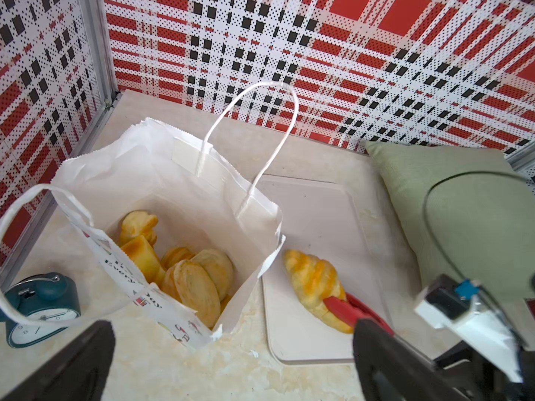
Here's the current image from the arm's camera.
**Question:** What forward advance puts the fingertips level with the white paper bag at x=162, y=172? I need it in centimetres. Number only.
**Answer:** 26.5

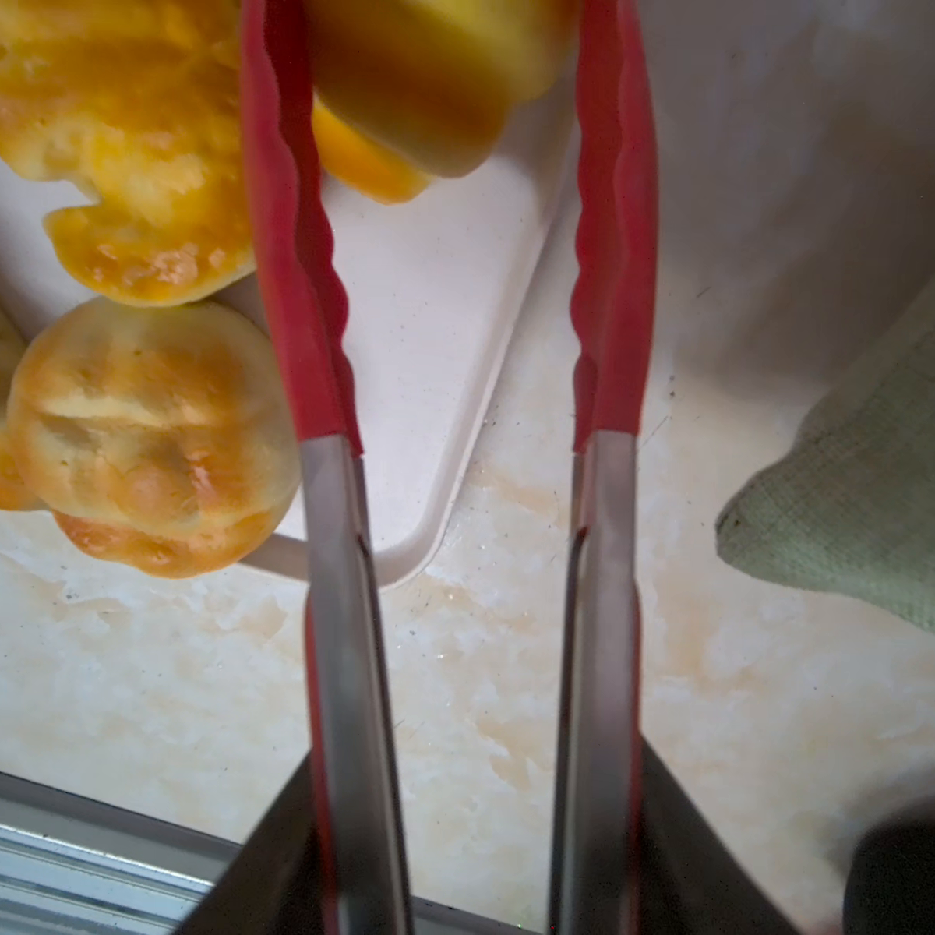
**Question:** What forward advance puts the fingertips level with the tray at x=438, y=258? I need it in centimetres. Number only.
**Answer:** 10.9

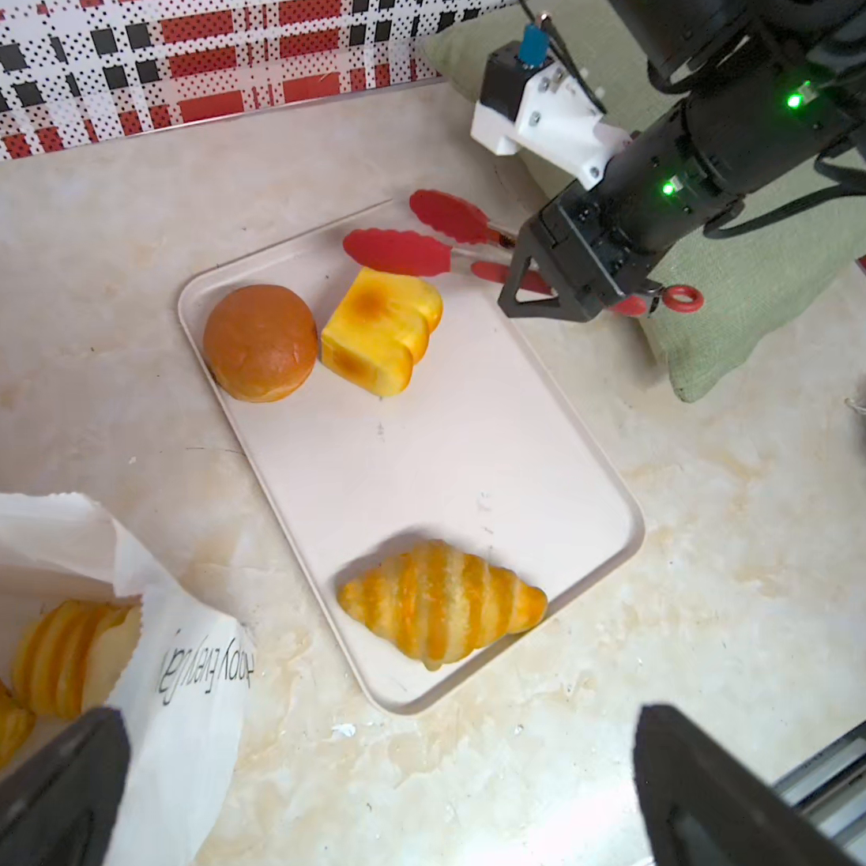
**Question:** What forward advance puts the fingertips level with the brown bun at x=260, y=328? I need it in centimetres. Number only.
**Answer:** 34.9

